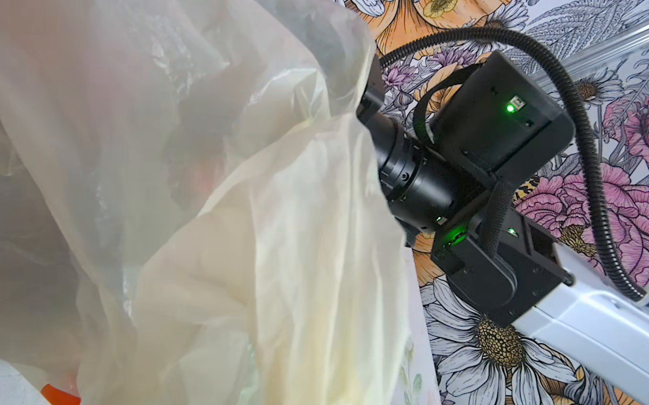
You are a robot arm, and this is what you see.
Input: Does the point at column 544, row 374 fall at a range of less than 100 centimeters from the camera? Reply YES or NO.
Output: YES.
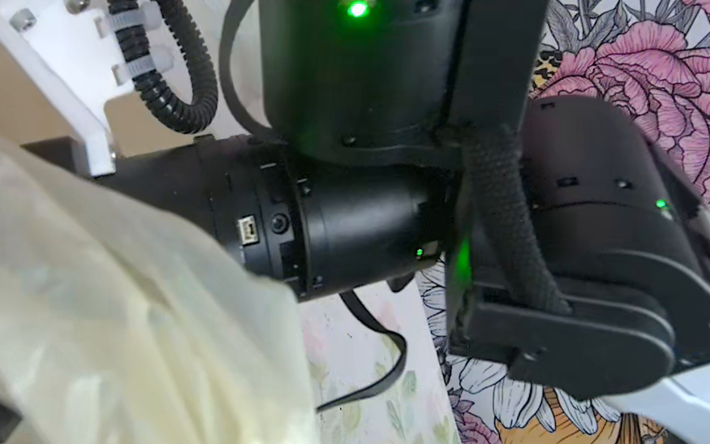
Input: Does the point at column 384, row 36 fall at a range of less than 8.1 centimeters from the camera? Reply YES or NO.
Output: NO.
